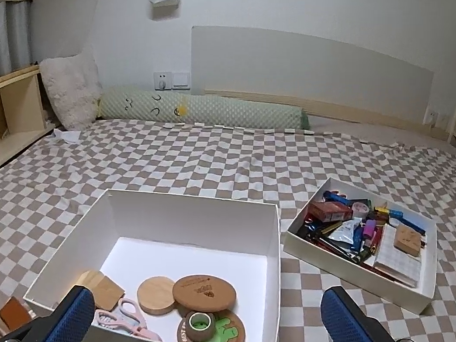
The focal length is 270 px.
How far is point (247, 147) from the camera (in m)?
0.876
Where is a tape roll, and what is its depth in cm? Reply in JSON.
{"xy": [200, 325], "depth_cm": 35.4}
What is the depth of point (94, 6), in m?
0.899
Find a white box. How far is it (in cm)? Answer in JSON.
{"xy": [135, 236], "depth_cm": 52.5}
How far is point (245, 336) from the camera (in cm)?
35.8
